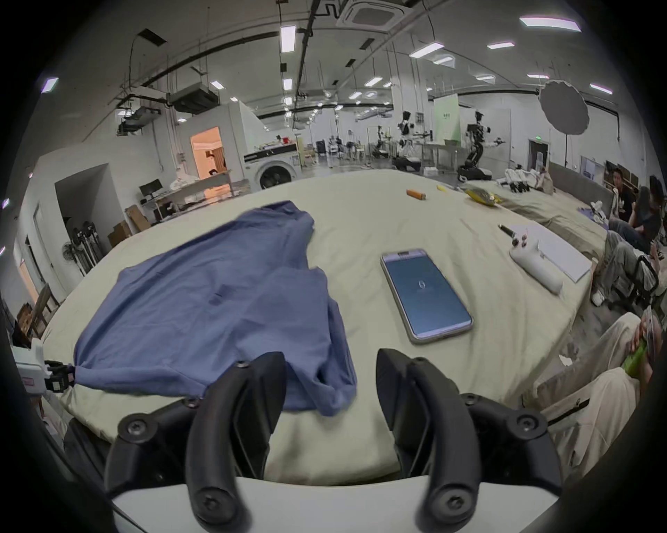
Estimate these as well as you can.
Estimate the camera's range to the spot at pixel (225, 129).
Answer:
192.3 inches.
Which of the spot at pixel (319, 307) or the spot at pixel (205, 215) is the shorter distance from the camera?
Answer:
The spot at pixel (319, 307).
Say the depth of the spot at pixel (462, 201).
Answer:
19.7 inches.
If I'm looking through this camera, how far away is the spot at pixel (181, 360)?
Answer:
6.8 inches.
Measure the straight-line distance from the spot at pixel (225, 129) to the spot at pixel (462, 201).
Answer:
290.5 inches.
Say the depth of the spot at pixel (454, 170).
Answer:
169.6 inches.
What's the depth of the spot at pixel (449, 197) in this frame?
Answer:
21.1 inches.
